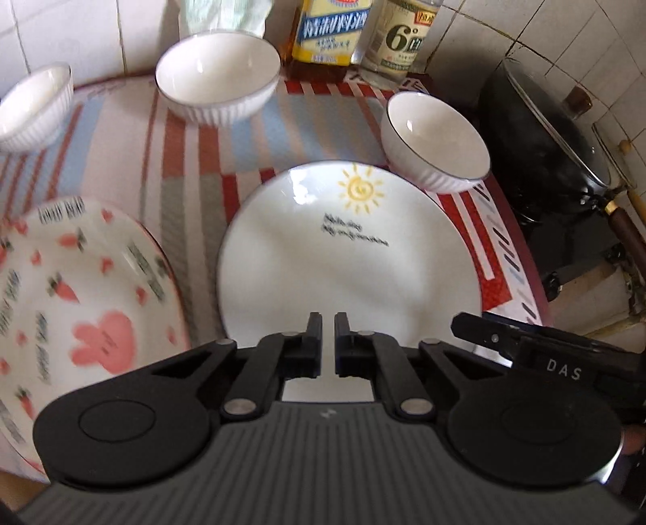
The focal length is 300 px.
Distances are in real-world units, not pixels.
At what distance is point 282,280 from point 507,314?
0.731 ft

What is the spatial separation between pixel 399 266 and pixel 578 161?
0.888 ft

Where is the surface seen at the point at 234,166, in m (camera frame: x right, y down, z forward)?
(-0.080, -0.074, 0.250)

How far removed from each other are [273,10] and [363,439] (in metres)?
0.388

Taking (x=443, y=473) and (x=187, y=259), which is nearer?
(x=443, y=473)

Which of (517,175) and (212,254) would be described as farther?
(517,175)

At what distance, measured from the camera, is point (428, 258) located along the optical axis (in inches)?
9.68

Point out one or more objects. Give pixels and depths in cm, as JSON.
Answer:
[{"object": "white sun plate", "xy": [323, 258], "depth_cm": 23.2}, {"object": "rabbit-and-carrot plate", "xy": [72, 306], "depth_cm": 15.7}, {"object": "black lidded wok", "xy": [544, 133], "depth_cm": 27.2}]

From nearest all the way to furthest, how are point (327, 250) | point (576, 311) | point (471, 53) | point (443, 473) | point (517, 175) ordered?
point (443, 473)
point (327, 250)
point (517, 175)
point (471, 53)
point (576, 311)

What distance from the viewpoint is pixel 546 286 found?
0.386 metres

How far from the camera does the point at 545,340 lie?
128 mm

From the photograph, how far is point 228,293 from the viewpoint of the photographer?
0.177 m

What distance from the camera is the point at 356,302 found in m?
0.224

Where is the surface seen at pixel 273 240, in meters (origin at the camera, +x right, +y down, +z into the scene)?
(-0.038, -0.008, 0.217)

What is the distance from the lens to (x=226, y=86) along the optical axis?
25.1 centimetres

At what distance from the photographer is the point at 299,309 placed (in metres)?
0.212

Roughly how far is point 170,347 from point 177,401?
11.2 cm

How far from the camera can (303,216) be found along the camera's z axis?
0.233 metres
